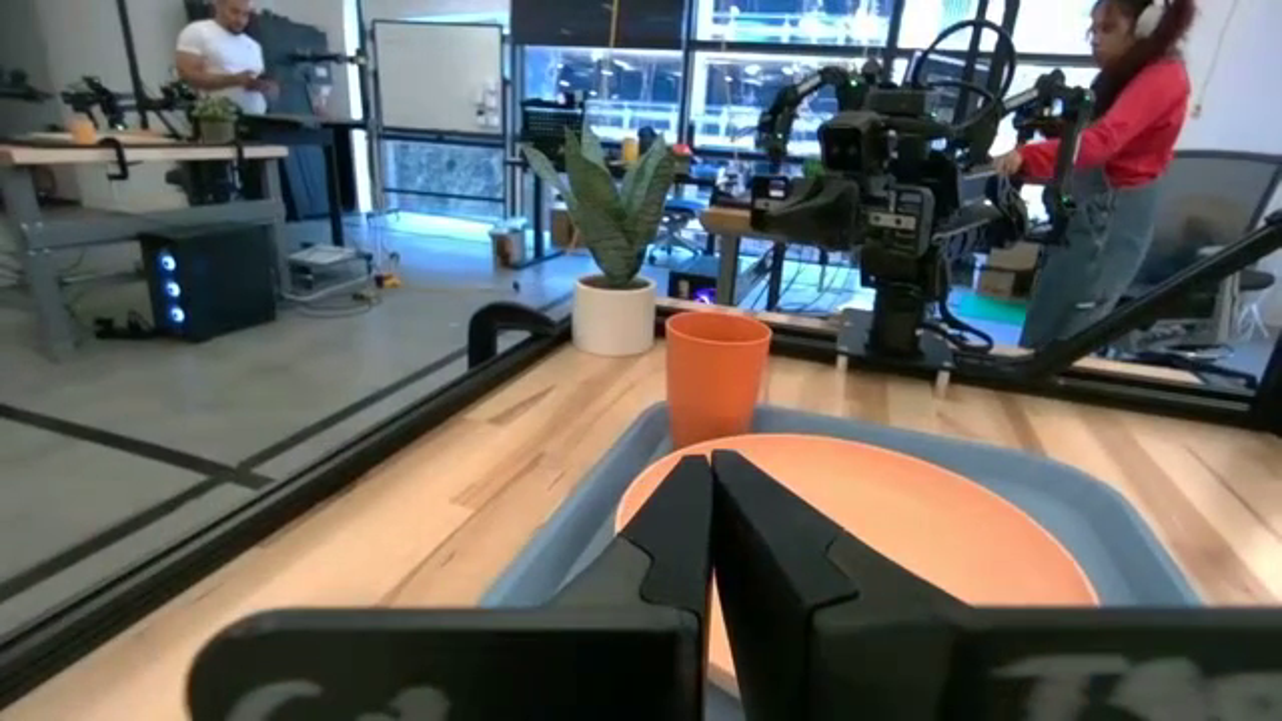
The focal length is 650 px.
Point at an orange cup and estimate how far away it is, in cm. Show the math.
Pixel: (706, 417)
Opposite edges: (668, 380), (762, 380)
Size in the image = 762 − 668 = 94 px
Actual size ≈ 7.0 cm
Distance = focal length × actual size / size in the image = 650 × 7.0 / 94 = 48.4 cm
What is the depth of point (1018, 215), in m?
0.824
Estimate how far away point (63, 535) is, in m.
1.526
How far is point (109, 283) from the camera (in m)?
2.847
